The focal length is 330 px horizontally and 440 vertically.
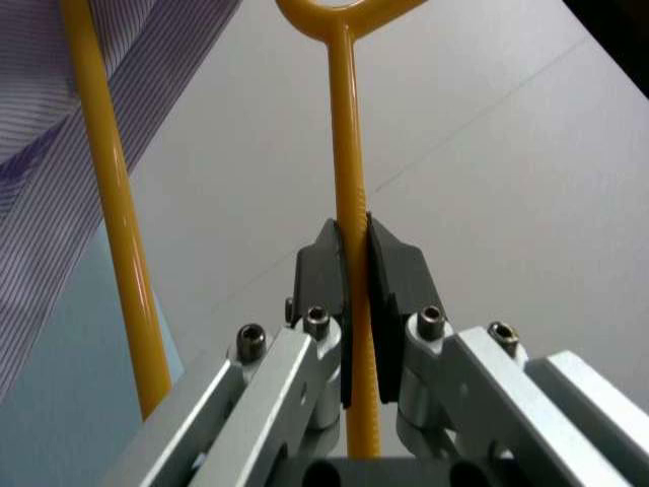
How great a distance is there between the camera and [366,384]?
0.398 ft

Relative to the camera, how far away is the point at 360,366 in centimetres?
12.1

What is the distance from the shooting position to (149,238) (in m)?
0.634

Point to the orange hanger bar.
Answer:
[351,233]

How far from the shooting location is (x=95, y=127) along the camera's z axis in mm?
134
